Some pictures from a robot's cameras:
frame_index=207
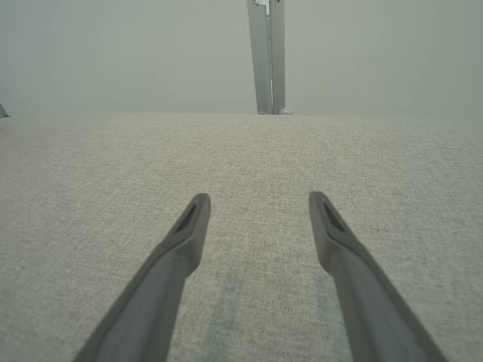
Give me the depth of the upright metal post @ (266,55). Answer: Roughly 21.9 inches from the viewpoint.
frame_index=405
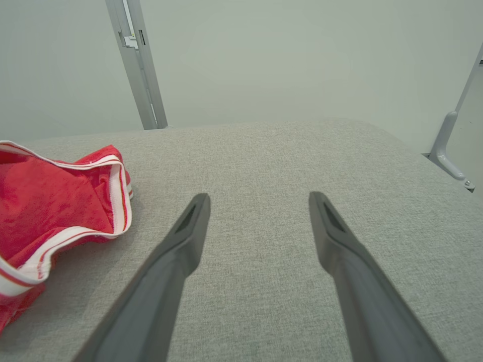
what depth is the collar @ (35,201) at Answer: Close to 7.5 inches.
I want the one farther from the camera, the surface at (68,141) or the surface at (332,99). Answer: The surface at (332,99) is farther.
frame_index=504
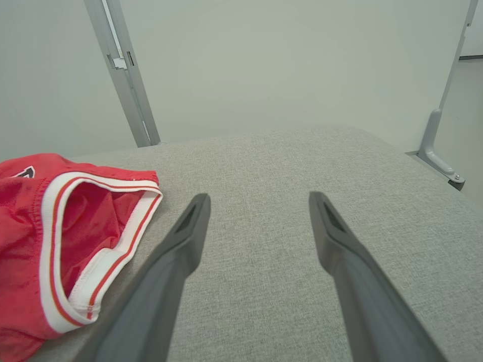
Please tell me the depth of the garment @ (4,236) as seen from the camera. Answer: I'd estimate 7.0 inches.
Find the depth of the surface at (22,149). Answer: Depth: 28.8 inches.
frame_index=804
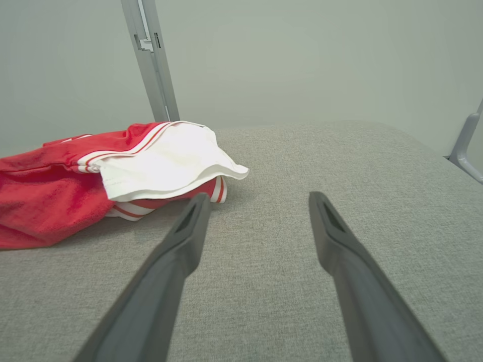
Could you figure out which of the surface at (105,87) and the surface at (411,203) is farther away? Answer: My answer is the surface at (105,87).
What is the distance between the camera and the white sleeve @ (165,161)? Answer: Approximately 9.4 inches.
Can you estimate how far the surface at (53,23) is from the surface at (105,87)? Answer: My estimate is 7.1 inches.
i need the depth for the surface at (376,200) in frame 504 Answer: 11.0 inches, roughly.
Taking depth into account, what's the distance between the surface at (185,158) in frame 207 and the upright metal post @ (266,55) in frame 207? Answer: About 17.0 inches, straight-line.
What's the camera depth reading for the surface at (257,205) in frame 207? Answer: Depth: 6.8 inches.
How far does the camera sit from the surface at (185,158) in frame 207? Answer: Looks like 9.3 inches.
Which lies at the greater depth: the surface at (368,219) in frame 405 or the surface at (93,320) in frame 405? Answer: I'd go with the surface at (368,219) in frame 405.
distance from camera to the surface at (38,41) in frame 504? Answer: The surface at (38,41) in frame 504 sits about 23.6 inches away.
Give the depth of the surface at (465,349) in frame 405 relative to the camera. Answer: The camera is 6.0 inches from the surface at (465,349) in frame 405.
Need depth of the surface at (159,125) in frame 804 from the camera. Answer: Looks like 11.6 inches.
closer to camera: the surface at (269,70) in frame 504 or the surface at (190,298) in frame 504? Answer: Looks like the surface at (190,298) in frame 504.
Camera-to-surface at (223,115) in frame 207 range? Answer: 13.2 inches or so.
